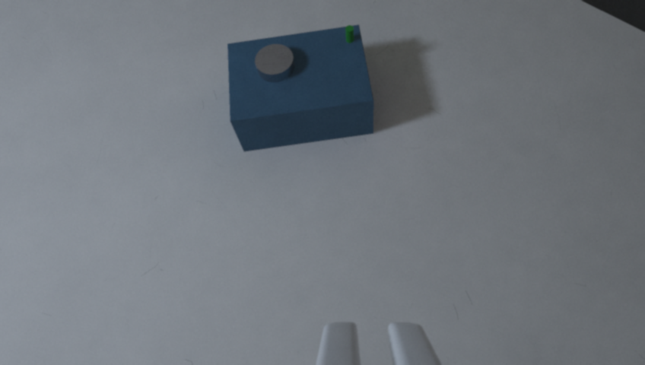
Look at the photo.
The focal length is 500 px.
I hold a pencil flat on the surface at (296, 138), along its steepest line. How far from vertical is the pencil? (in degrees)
approx. 0 deg
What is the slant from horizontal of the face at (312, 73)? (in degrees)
approx. 0 deg
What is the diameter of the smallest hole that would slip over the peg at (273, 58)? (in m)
approx. 0.03 m
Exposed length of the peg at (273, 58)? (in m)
approx. 0.01 m
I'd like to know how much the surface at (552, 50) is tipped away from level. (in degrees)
approx. 0 deg
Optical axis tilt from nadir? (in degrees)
approx. 27 deg
